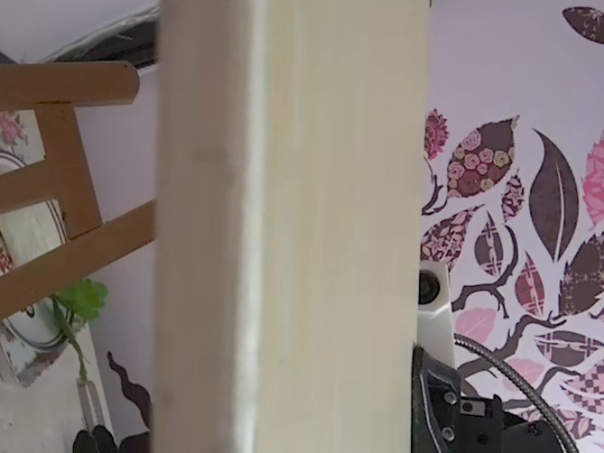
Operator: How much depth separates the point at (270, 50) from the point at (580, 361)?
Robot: Around 791 mm, I think.
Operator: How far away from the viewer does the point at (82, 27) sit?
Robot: 864 mm, roughly.
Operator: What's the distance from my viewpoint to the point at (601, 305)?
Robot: About 856 mm.
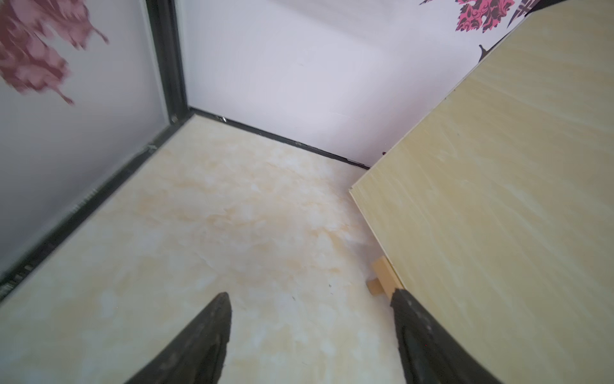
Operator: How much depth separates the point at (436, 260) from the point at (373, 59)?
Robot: Around 149 mm, I think.
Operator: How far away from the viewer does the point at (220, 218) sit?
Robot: 302 mm, roughly.
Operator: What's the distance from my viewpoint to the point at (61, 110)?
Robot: About 263 mm.
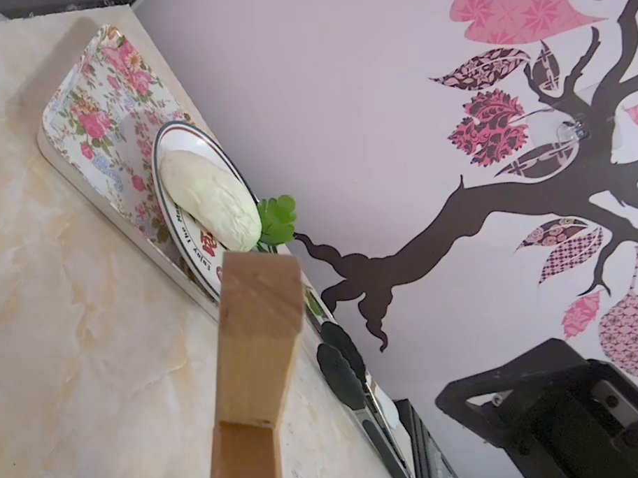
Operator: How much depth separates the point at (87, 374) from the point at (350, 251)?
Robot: Around 514 mm, I think.
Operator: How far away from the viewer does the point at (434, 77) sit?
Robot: 662 mm, roughly.
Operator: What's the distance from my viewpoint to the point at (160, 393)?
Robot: About 304 mm.
